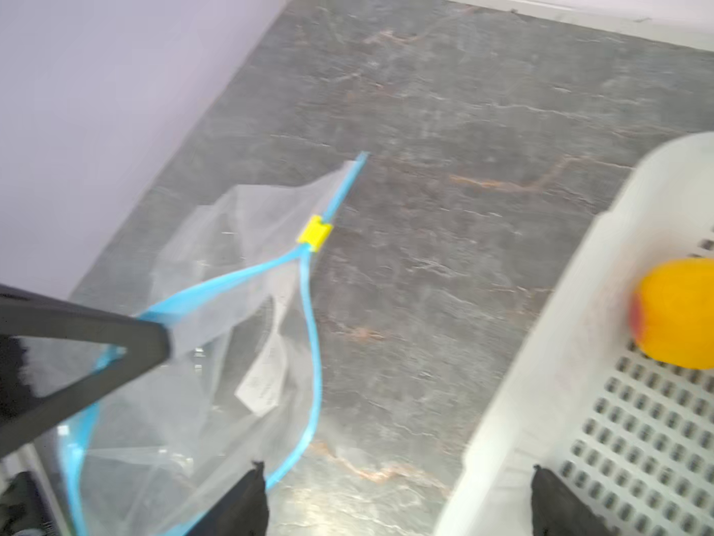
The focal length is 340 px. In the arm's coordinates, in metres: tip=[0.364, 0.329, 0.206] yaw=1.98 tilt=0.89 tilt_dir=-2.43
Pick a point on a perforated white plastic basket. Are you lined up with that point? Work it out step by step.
Perforated white plastic basket: pixel (692, 456)
Where the gripper would land if lowered straight down: (479, 454)
Offset right in the image ≈ 0.136 m
Offset up in the image ≈ 0.000 m
Image right, in the arm's axes = (cos(yaw), sin(yaw)) = (cos(1.98), sin(1.98)) = (-0.398, 0.917)
Image up, in the arm's axes = (-sin(yaw), cos(yaw)) = (-0.917, -0.398)
Move = offset right × image right + offset up × image up = 0.136 × (-0.398, 0.917) + 0.000 × (-0.917, -0.398) = (-0.054, 0.125) m
Goal = tip + move = (0.364, 0.329) + (-0.054, 0.125) = (0.310, 0.454) m
Length of the move = √((-0.054)² + 0.125²) = 0.136 m
Lined up (within 0.02 m)? 0.136 ≥ 0.02, so no
